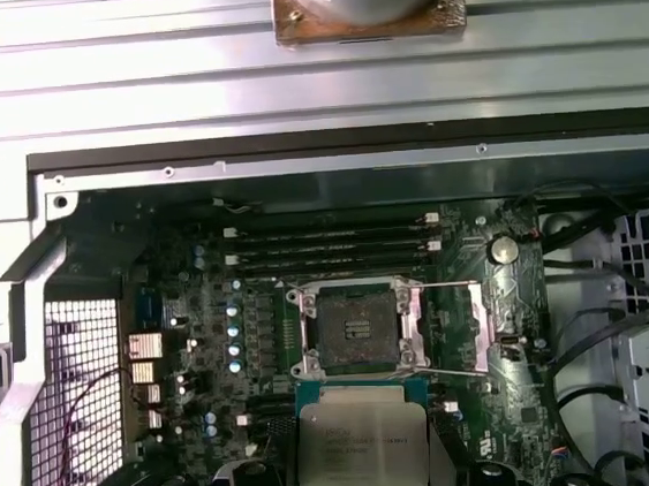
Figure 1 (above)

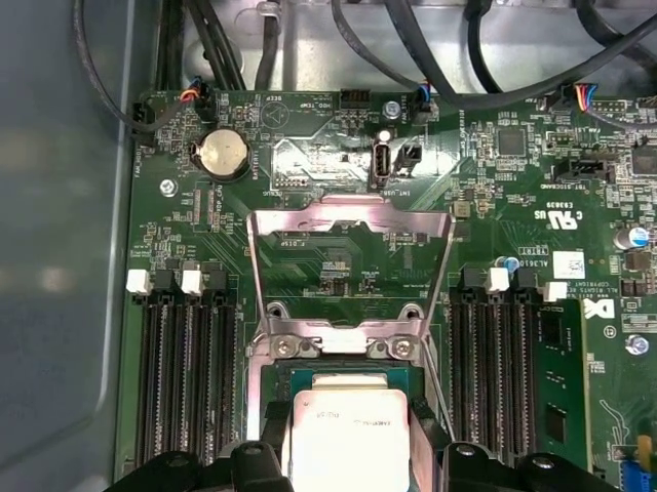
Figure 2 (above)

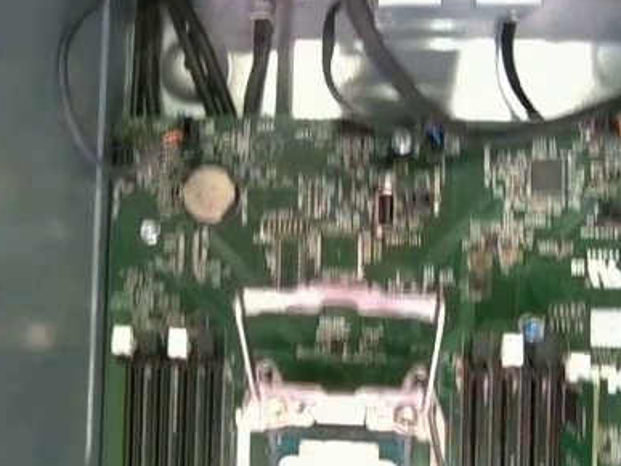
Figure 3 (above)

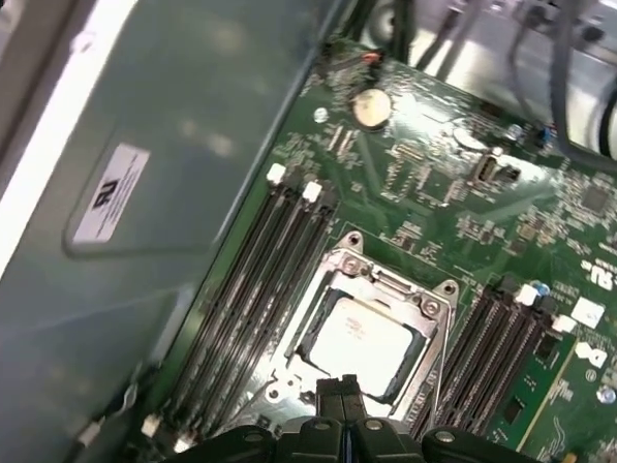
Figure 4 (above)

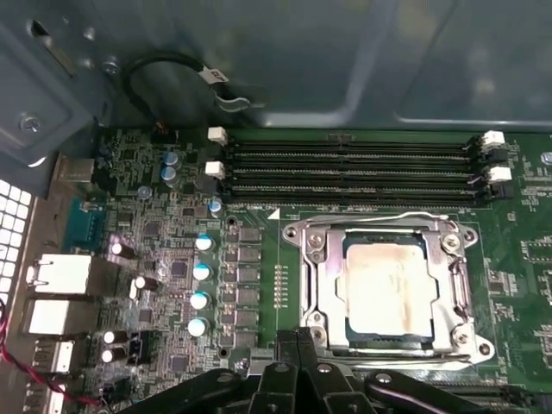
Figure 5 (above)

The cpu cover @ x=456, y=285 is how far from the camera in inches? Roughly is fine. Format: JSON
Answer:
{"estimate_in": 7}
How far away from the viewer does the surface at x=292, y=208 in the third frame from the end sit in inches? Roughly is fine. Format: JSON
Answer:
{"estimate_in": 9}
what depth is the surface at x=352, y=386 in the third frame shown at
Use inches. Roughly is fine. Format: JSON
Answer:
{"estimate_in": 9}
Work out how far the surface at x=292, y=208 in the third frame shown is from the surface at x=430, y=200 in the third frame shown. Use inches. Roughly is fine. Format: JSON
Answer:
{"estimate_in": 2}
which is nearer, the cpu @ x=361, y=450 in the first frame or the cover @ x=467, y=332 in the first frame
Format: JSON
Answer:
{"estimate": "cpu"}
